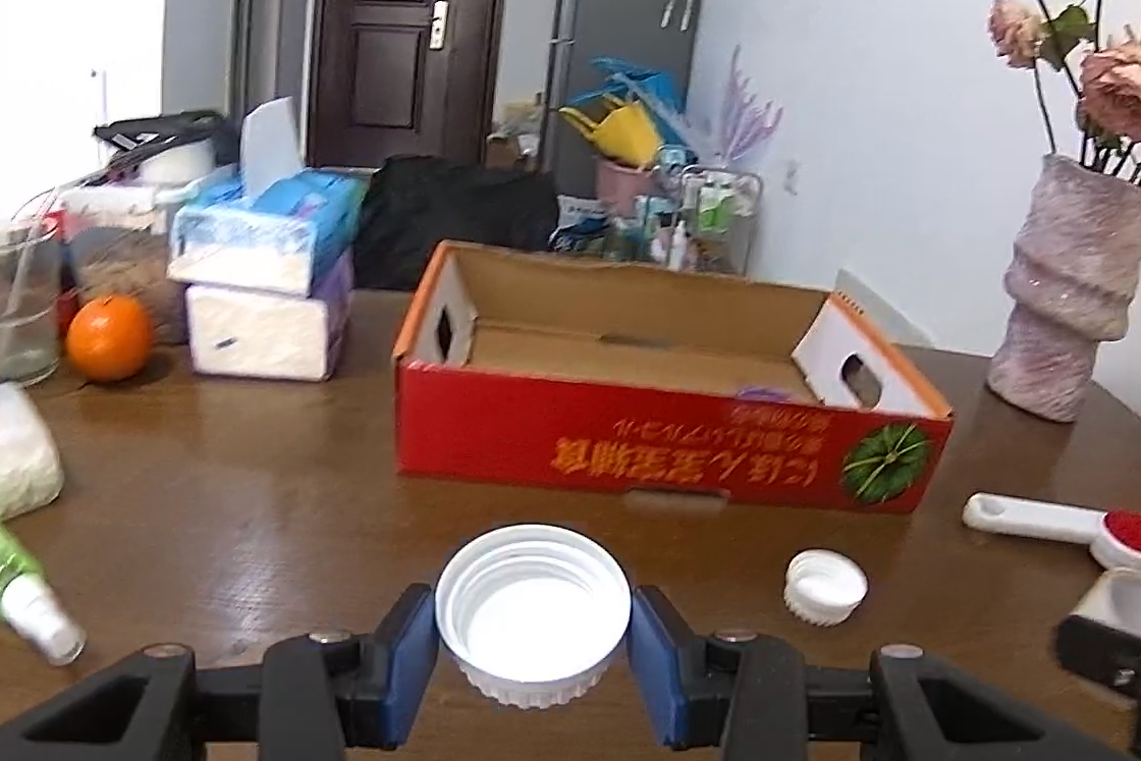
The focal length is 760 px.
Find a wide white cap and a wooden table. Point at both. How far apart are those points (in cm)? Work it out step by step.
Wide white cap: at (535, 626), depth ≈ 14.7 cm
Wooden table: at (253, 509), depth ≈ 37.6 cm
Gap in the image plane ≈ 14.8 cm
Depth gap = 37.6 − 14.7 = 22.9 cm
Straight-line distance = √(gap in the image plane² + depth gap²) = √(14.8² + 22.9²) = 27.3 cm
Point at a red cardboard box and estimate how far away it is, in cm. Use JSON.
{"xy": [673, 454], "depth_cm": 41.5}
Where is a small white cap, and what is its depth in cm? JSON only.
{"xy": [826, 588], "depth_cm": 34.8}
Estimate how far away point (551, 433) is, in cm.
40.8
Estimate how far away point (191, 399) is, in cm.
46.7
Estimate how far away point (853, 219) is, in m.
1.54
